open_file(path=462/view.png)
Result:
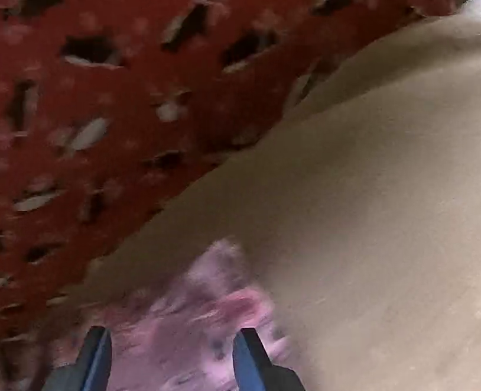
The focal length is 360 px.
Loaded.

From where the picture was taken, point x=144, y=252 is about 234 millimeters away.
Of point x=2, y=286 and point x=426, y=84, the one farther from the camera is point x=2, y=286.
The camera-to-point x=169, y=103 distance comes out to 266 millimeters.
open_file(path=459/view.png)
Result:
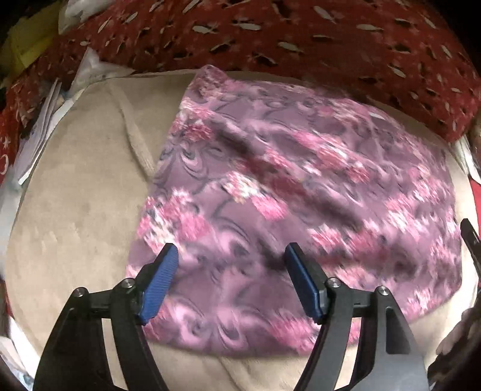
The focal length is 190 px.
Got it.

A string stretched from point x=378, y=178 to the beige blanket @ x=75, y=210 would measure 330 millimeters.
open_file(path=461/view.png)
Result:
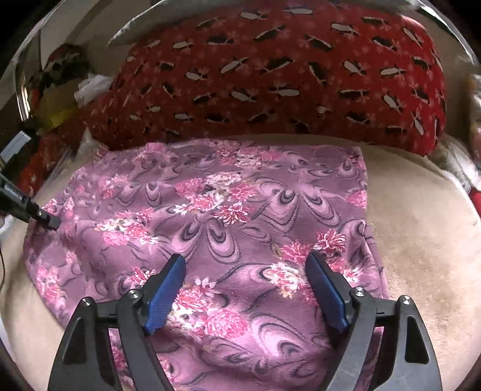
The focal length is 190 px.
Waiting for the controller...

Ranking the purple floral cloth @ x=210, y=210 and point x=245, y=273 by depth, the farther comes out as the purple floral cloth @ x=210, y=210.
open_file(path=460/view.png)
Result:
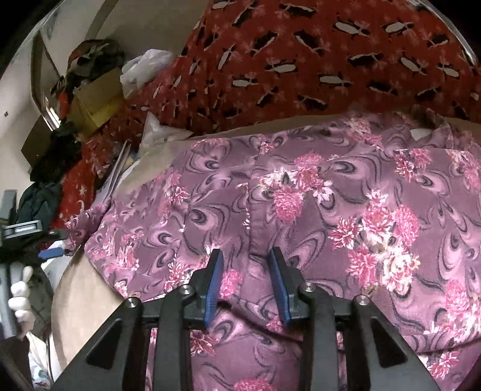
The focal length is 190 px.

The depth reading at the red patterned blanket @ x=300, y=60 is 213 millimeters.
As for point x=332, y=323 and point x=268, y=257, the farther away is point x=268, y=257.
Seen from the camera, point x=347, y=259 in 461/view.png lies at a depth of 104 millimeters.
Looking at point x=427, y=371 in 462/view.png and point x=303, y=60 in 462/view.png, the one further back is point x=303, y=60 in 462/view.png.
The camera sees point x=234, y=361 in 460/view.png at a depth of 70 millimeters.
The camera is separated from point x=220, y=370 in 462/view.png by 144 millimeters.
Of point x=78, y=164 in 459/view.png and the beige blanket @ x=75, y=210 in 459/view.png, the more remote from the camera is point x=78, y=164 in 459/view.png.
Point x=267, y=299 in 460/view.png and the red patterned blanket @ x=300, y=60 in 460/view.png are 310 millimeters apart.
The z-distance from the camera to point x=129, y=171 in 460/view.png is 442 millimeters.
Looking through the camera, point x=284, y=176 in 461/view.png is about 164 millimeters away.
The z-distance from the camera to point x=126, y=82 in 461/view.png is 323 millimeters.
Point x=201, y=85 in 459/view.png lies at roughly 186 millimeters from the camera.
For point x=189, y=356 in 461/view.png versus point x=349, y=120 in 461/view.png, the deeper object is point x=349, y=120 in 461/view.png.
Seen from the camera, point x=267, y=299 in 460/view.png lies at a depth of 88 millimeters.
